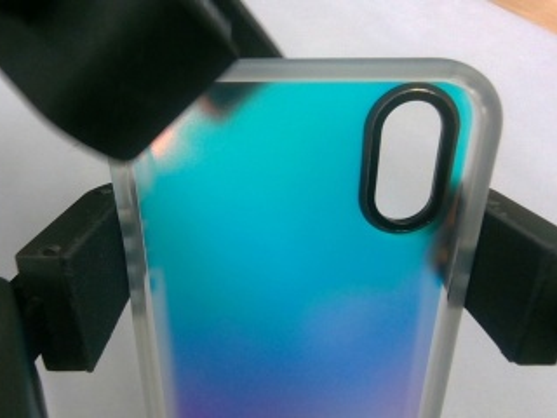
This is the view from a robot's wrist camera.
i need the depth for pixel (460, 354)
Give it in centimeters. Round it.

19 centimeters

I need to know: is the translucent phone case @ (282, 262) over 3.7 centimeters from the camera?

Yep

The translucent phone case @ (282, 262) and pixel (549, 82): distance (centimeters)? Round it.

30 centimeters

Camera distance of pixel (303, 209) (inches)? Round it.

3 inches

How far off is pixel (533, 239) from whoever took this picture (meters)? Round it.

0.07 meters

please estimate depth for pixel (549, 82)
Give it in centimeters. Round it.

28 centimeters

